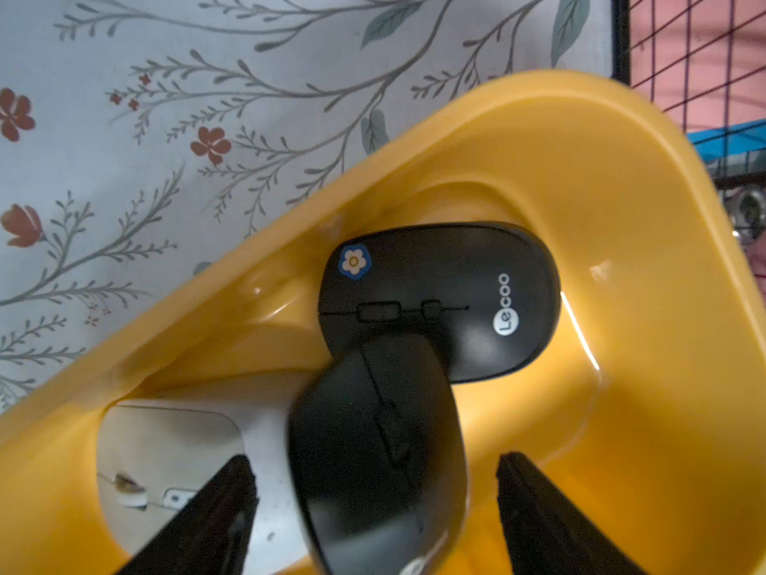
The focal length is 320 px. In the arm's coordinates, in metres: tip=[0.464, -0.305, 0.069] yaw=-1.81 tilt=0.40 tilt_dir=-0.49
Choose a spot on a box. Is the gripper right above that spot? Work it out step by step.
Box: at (660, 164)
Going straight down, the gripper lands at: (372, 469)
Error right in the image ≈ 0.073 m
Error up in the image ≈ 0.081 m
Image right, in the arm's axes = (cos(yaw), sin(yaw)) = (cos(-1.81), sin(-1.81)) = (-0.237, -0.972)
Image up, in the arm's axes = (-sin(yaw), cos(yaw)) = (0.972, -0.237)
Move = error right × image right + error up × image up = 0.073 × (-0.237, -0.972) + 0.081 × (0.972, -0.237) = (0.061, -0.090) m
New position = tip + move = (0.464, -0.305) + (0.061, -0.090) = (0.525, -0.395) m
Distance to move = √(0.061² + (-0.090)²) = 0.109 m
Lined up (within 0.02 m)? 0.109 ≥ 0.02, so no
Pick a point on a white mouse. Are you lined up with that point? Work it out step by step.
White mouse: at (172, 448)
Going straight down, the gripper lands at: (372, 469)
Error right in the image ≈ -0.063 m
Error up in the image ≈ 0.001 m
Image right, in the arm's axes = (cos(yaw), sin(yaw)) = (cos(-1.81), sin(-1.81)) = (-0.237, -0.972)
Image up, in the arm's axes = (-sin(yaw), cos(yaw)) = (0.972, -0.237)
Move = error right × image right + error up × image up = -0.063 × (-0.237, -0.972) + 0.001 × (0.972, -0.237) = (0.016, 0.061) m
New position = tip + move = (0.464, -0.305) + (0.016, 0.061) = (0.480, -0.244) m
Distance to move = √(0.016² + 0.061²) = 0.063 m
Lined up (within 0.02 m)? 0.063 ≥ 0.02, so no
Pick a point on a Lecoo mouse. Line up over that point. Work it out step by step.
Lecoo mouse: at (451, 298)
Going straight down, the gripper lands at: (372, 469)
Error right in the image ≈ 0.028 m
Error up in the image ≈ 0.045 m
Image right, in the arm's axes = (cos(yaw), sin(yaw)) = (cos(-1.81), sin(-1.81)) = (-0.237, -0.972)
Image up, in the arm's axes = (-sin(yaw), cos(yaw)) = (0.972, -0.237)
Move = error right × image right + error up × image up = 0.028 × (-0.237, -0.972) + 0.045 × (0.972, -0.237) = (0.037, -0.038) m
New position = tip + move = (0.464, -0.305) + (0.037, -0.038) = (0.501, -0.343) m
Distance to move = √(0.037² + (-0.038)²) = 0.053 m
Lined up already (within 0.02 m)? 0.053 ≥ 0.02, so no
